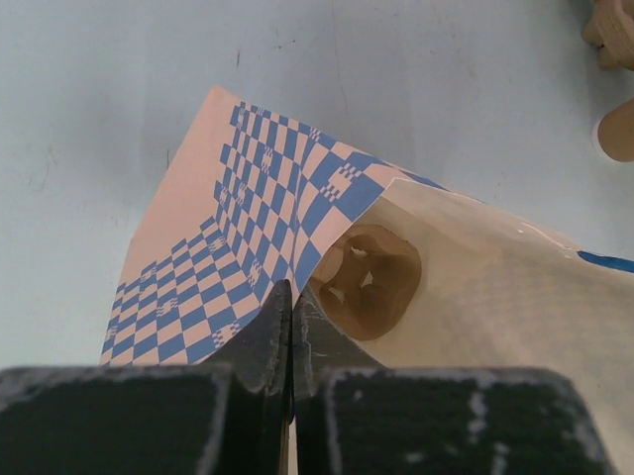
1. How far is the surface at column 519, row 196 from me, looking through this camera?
52.3 cm
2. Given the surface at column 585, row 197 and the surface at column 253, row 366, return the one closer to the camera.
the surface at column 253, row 366
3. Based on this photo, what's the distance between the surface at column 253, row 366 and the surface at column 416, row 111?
48.2 cm
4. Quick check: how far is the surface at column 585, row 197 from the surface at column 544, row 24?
22.7 cm
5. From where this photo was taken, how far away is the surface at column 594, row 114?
55.4 cm
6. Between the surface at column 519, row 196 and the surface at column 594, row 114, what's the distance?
15.6 cm
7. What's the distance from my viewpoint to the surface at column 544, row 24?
55.3 cm
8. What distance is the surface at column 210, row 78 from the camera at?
46.3 cm
